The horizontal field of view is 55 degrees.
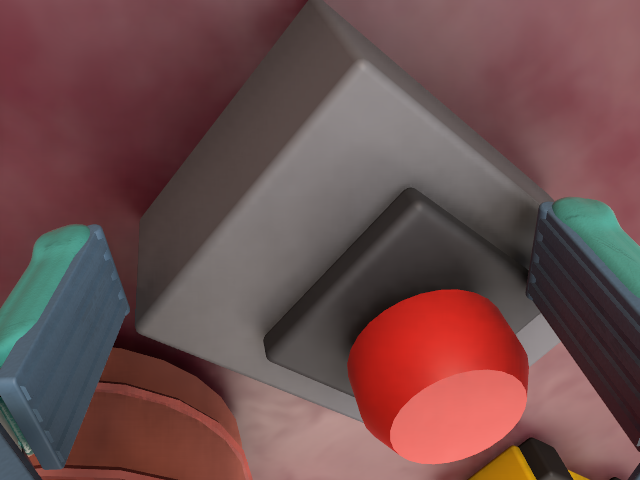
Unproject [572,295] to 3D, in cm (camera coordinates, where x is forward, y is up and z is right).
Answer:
(11.5, -1.0, 4.8)

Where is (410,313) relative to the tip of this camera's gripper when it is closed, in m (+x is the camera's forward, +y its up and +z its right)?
(-0.017, -0.012, 0.015)

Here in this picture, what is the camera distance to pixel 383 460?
0.860 feet

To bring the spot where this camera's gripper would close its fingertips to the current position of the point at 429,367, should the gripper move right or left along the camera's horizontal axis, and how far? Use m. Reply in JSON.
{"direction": "right", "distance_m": 0.018}

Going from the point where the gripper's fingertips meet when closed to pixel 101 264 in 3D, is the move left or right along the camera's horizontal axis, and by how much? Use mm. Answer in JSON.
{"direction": "left", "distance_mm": 49}

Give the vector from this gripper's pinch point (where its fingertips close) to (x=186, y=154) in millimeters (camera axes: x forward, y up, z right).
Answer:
(23, 25, -37)

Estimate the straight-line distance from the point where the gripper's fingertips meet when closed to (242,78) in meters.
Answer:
0.050

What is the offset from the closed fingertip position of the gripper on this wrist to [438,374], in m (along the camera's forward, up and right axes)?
(-0.025, -0.022, 0.019)

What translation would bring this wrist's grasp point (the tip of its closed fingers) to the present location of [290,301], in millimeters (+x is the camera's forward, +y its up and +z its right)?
(0, -11, -9)

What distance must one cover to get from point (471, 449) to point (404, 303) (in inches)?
1.35

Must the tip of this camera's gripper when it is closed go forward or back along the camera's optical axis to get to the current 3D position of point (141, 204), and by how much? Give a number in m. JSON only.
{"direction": "forward", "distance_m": 0.029}

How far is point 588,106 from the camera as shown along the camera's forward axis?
17.7 cm

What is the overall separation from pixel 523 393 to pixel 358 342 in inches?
1.32

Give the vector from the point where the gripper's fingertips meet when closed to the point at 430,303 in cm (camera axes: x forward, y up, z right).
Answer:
(-1.6, -1.0, 1.9)

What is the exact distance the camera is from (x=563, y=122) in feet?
0.587

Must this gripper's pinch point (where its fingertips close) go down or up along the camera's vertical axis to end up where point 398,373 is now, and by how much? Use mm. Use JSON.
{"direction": "down", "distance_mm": 22}

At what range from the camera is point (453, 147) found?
12.2 centimetres

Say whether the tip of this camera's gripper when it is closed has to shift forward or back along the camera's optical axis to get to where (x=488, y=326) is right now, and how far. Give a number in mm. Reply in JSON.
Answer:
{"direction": "back", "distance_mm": 20}

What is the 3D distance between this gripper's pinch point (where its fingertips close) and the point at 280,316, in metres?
0.019

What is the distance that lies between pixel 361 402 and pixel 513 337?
0.032 m
